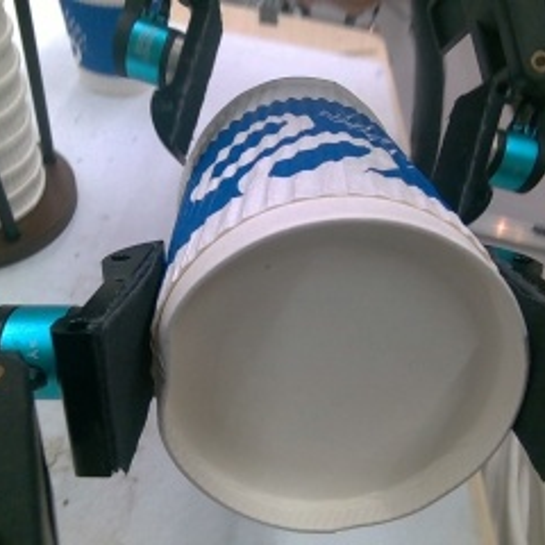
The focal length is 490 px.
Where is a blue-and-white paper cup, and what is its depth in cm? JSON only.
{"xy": [339, 330], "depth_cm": 7.7}
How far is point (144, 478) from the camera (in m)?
0.194
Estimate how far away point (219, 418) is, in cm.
8.4
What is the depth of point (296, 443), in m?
0.085
